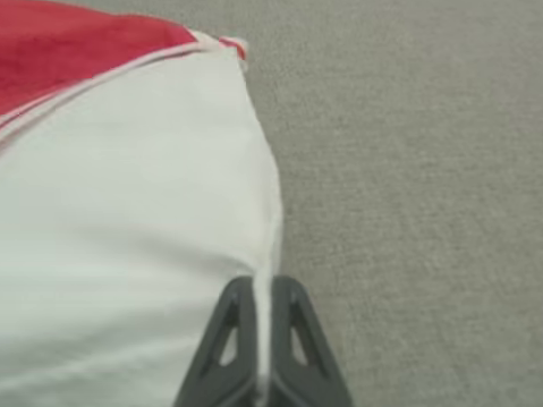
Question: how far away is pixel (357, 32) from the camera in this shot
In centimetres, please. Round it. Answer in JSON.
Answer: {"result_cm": 27}

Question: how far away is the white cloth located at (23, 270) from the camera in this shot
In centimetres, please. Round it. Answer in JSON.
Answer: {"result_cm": 13}

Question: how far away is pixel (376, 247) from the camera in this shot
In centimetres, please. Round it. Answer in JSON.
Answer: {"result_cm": 17}

